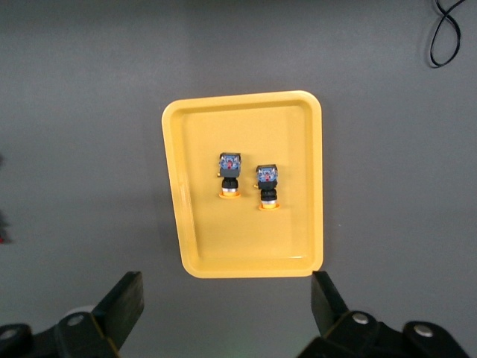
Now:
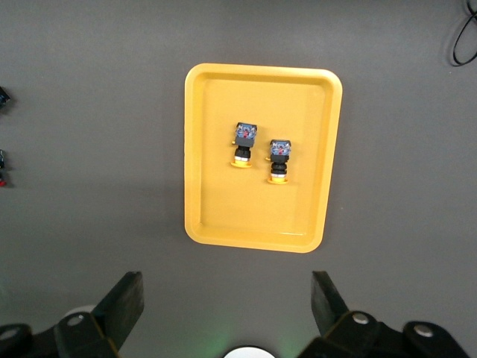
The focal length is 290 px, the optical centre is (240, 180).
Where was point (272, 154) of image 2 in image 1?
[259, 181]
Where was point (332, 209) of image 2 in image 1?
[330, 227]
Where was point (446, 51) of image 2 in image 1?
[423, 53]
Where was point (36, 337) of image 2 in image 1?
on the gripper
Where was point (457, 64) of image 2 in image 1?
[437, 65]
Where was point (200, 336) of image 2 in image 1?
out of view
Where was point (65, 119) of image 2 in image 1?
[52, 170]
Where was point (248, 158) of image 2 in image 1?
[236, 188]
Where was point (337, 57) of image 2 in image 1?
[311, 74]
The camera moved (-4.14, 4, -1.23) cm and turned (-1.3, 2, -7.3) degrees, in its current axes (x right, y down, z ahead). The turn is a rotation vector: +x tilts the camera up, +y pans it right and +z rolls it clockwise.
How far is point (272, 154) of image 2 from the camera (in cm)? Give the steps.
In image 1: (259, 181)
Lens distortion: small
With the camera's turn undone = (259, 181) rotated by (1.3, -2, 7.3) degrees = (249, 176)
Parallax in x = 249 − 272 = -23 px
Pixels from centre = 249 − 240 = 9 px
Depth = (focal length × move right − pixels from centre × move ahead) ÷ parallax = (290 × (-4.14) − 9 × (-1.23)) ÷ (-23) = (-1200.6 − (-11.07)) ÷ (-23) = -1189.53 ÷ (-23) = 51.7 cm
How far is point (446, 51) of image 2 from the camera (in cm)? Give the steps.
In image 1: (423, 53)
Lens distortion: small
With the camera's turn undone = (423, 53) rotated by (1.3, -2, 7.3) degrees = (425, 71)
Parallax in x = 425 − 446 = -21 px
Pixels from centre = 425 − 240 = 185 px
Depth = (focal length × move right − pixels from centre × move ahead) ÷ parallax = (290 × (-4.14) − 185 × (-1.23)) ÷ (-21) = (-1200.6 − (-227.55)) ÷ (-21) = -973.05 ÷ (-21) = 46.3 cm
